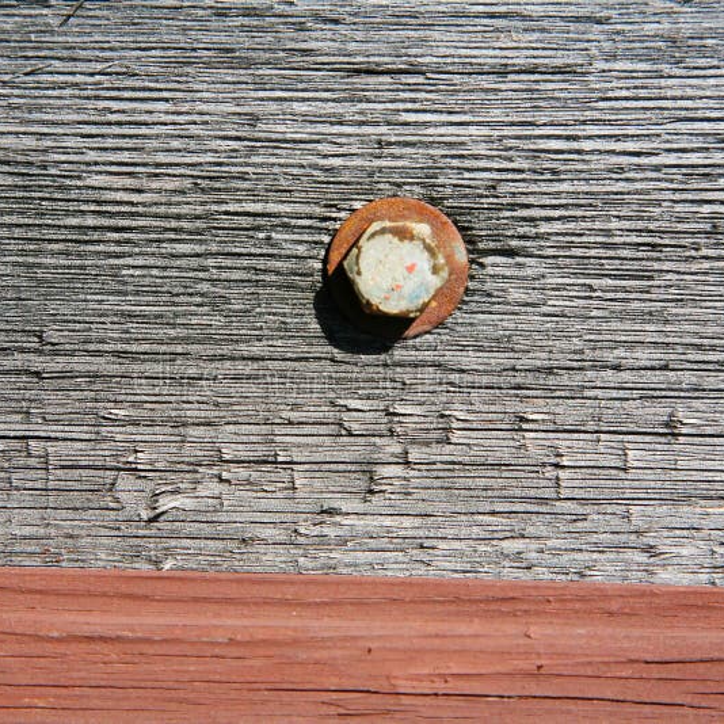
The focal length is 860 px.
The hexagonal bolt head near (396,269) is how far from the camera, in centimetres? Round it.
16 cm
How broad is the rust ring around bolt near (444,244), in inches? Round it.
1 in
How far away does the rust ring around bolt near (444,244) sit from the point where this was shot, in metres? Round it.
0.16 m
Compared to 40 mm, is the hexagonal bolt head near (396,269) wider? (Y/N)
N
